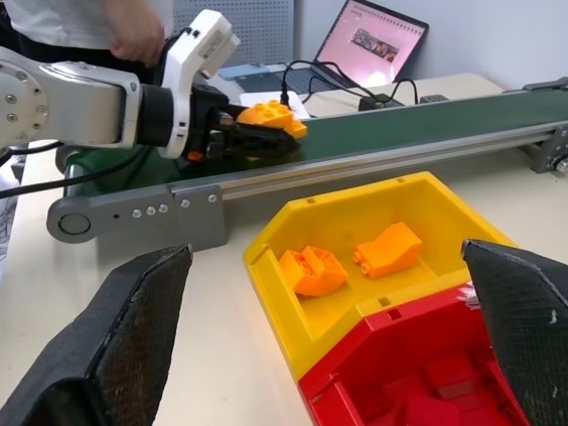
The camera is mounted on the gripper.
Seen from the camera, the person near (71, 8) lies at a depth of 72.7 centimetres.
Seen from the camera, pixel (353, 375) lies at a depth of 23.3 centimetres.
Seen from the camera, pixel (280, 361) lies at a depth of 28.9 centimetres.
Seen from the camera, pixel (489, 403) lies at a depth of 24.0 centimetres.
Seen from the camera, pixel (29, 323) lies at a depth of 30.7 centimetres.
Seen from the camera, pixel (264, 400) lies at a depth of 26.5 centimetres.
